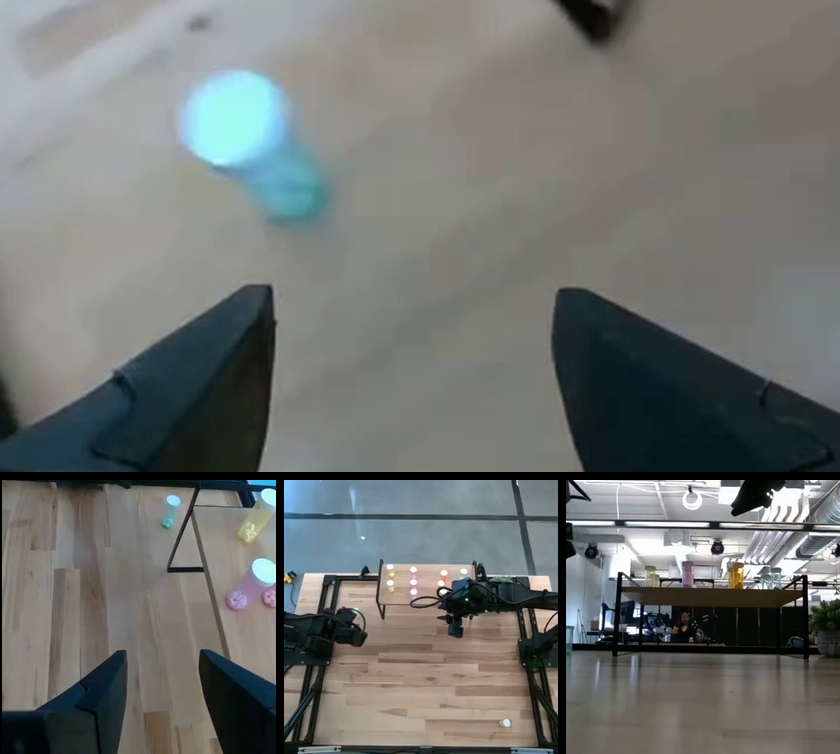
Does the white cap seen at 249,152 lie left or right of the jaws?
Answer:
Left.
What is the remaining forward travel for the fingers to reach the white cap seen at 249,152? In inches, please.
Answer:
About 3.0 inches.
